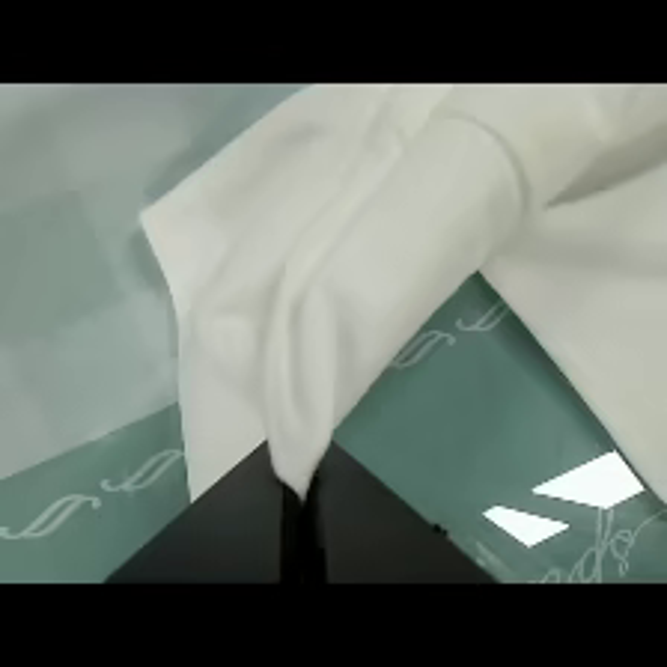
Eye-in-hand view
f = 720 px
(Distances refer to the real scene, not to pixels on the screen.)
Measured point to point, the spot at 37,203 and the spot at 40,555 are 11.1 centimetres apart.
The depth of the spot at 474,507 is 27.3 centimetres.
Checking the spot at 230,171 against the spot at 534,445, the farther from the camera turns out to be the spot at 534,445.
